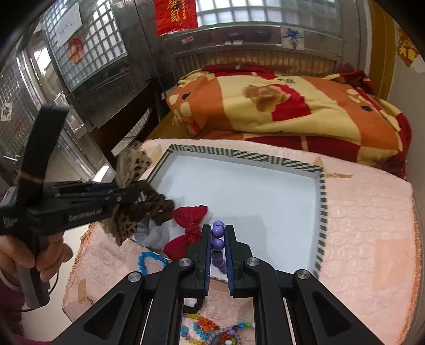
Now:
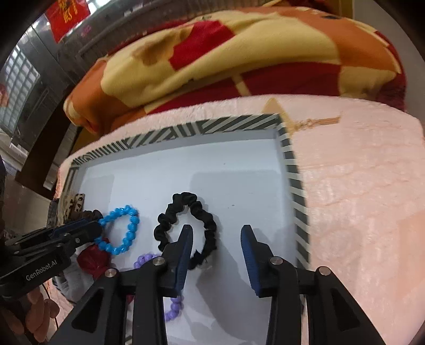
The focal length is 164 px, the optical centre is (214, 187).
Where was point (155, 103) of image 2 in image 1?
[251, 134]
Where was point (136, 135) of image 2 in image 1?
[243, 151]
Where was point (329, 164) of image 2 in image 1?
[340, 198]
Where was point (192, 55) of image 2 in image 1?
[285, 116]
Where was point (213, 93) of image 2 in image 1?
[288, 142]
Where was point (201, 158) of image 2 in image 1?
[276, 178]
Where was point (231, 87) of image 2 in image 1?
[298, 141]
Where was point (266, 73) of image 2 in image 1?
[320, 140]
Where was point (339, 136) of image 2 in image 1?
[348, 185]
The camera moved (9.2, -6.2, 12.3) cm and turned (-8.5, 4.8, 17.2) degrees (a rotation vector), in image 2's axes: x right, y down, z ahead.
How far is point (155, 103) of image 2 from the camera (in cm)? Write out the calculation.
Match in image 1: (251, 134)
Lens distortion: too large to triangulate
Depth ~ 19.7 cm
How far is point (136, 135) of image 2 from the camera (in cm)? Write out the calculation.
Match in image 1: (243, 151)
Lens distortion: too large to triangulate
Depth ~ 16.7 cm
